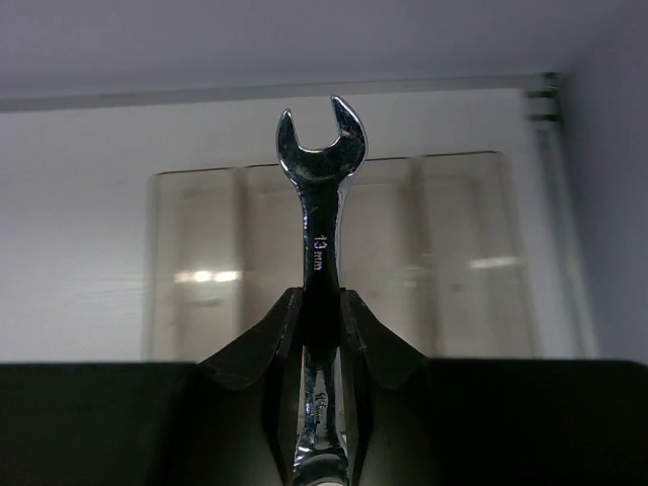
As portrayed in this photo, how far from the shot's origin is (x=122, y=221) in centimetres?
40.8

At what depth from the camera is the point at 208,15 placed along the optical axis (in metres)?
0.352

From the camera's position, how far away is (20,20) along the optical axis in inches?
13.83

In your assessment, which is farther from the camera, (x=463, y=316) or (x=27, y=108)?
(x=27, y=108)

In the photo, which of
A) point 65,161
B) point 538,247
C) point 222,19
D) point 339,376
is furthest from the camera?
point 65,161

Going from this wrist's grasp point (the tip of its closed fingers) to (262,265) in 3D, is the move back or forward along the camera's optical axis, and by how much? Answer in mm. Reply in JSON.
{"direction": "forward", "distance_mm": 244}

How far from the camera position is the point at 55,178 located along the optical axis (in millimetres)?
420

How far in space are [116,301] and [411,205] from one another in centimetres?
30.7

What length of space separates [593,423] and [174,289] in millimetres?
397

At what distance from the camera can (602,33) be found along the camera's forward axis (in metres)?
0.381

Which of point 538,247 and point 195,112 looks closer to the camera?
point 538,247

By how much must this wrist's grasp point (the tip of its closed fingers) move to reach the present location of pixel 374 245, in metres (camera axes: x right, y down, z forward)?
(0.053, -0.017, 0.246)

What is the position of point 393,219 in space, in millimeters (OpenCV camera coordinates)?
(73, -22, 401)

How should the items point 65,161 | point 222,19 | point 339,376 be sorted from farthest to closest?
point 65,161 > point 222,19 > point 339,376

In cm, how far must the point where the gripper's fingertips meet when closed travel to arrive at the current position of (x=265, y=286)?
24.7

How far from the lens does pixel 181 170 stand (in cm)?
41.9

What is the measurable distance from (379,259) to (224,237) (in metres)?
0.156

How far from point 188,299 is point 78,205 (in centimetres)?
15.8

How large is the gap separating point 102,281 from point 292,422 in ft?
1.193

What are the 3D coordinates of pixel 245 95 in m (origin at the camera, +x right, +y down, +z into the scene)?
(-0.083, -0.162, 0.443)

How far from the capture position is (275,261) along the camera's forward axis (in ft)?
1.293

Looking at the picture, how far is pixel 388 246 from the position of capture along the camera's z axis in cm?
39.5

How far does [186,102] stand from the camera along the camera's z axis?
0.440 m

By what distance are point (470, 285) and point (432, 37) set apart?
0.243 meters

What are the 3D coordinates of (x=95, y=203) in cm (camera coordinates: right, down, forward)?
(-23.4, -4.0, 41.3)

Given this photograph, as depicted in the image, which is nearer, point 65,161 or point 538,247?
point 538,247

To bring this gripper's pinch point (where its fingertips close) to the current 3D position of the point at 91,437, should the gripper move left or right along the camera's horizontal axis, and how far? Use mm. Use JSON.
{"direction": "left", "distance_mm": 18}
